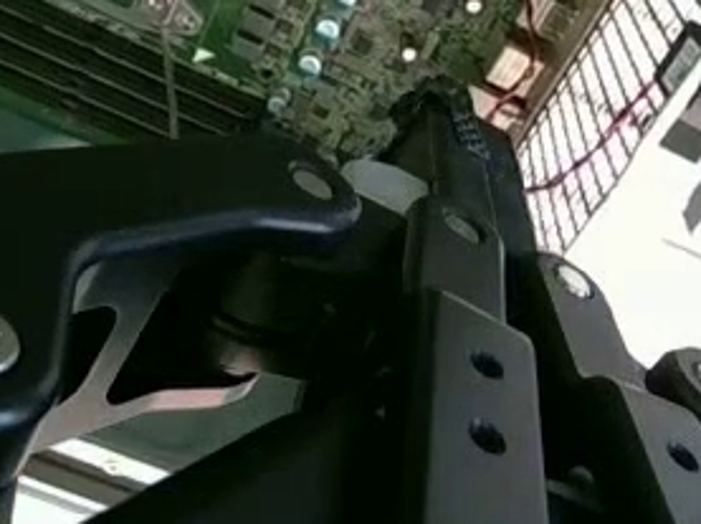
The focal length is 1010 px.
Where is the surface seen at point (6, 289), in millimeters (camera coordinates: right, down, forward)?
(-28, 2, 82)

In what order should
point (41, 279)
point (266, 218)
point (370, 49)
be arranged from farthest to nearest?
point (370, 49) > point (266, 218) > point (41, 279)

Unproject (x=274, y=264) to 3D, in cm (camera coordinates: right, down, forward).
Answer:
(-0.8, 0.0, 11.0)

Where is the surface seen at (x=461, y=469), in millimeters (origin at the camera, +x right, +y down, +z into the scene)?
(9, 16, 80)

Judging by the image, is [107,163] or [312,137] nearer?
[107,163]

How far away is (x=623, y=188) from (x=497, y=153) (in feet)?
0.217

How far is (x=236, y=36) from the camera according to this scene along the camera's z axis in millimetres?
351

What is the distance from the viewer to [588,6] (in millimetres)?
319

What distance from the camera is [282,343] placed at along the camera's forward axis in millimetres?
113

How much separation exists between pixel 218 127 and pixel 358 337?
0.272 m

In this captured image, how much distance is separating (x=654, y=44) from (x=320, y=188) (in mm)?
153

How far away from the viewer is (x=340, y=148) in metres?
0.379

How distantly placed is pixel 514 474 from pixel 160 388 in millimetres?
43

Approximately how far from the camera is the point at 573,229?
0.224m

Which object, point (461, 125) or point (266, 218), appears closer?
point (266, 218)

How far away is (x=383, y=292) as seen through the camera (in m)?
0.114

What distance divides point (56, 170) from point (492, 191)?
67 mm

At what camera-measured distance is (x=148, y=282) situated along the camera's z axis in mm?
98

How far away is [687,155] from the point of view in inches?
8.13

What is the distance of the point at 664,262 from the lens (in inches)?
16.63

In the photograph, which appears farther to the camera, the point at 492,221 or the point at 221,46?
the point at 221,46

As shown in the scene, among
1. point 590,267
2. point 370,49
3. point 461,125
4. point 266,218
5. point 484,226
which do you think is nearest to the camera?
point 266,218

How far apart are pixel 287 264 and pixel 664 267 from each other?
0.343 meters
